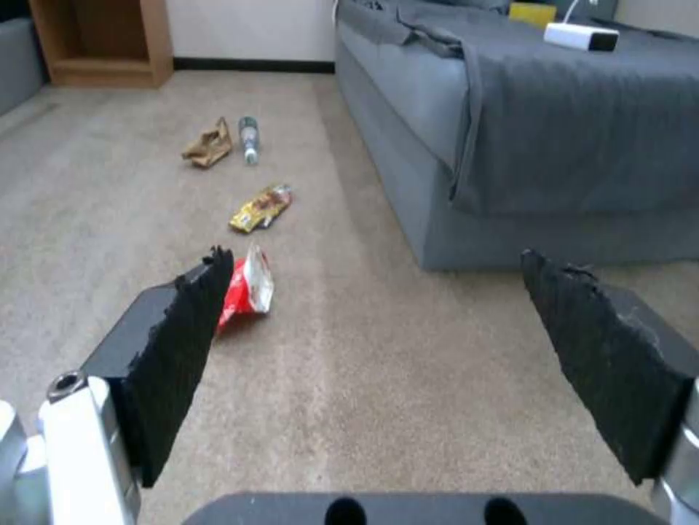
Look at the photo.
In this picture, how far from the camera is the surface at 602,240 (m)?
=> 0.70 meters
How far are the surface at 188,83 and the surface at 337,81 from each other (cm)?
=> 68 centimeters
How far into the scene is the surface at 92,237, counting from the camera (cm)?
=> 72 centimeters
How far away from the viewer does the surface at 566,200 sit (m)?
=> 0.59 meters
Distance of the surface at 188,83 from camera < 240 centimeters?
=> yes
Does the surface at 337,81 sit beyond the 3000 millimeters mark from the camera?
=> no
